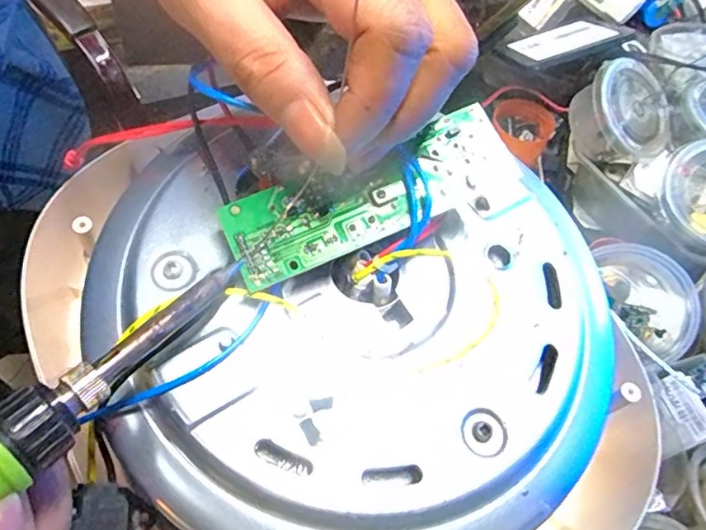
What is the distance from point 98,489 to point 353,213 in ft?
0.425

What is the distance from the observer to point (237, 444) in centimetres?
18.5

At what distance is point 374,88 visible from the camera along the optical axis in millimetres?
164

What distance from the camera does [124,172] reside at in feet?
1.053

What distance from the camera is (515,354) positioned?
21.3 centimetres

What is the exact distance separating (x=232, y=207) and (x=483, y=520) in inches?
5.44

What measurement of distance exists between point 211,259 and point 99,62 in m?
0.722

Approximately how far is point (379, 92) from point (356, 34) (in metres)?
0.017

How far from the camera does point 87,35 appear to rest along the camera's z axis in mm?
786

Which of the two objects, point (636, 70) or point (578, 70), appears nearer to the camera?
point (636, 70)

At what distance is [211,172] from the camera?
0.231m

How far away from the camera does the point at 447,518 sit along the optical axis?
188 mm

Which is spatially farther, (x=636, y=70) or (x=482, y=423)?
(x=636, y=70)

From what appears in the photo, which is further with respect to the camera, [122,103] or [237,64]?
[122,103]

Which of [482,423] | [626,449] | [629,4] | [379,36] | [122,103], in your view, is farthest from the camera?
[122,103]

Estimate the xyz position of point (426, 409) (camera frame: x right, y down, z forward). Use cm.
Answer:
(2.6, 5.0, 19.9)

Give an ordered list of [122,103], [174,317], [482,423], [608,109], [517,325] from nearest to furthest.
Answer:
[174,317] < [482,423] < [517,325] < [608,109] < [122,103]

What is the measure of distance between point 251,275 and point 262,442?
0.185 feet

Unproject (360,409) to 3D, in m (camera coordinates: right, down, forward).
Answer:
(0.003, 0.049, 0.195)

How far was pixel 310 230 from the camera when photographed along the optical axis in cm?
20.7

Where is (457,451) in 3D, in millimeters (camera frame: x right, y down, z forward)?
(35, 63, 194)

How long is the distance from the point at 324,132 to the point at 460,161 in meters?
0.065

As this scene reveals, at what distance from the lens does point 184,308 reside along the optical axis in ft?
0.591
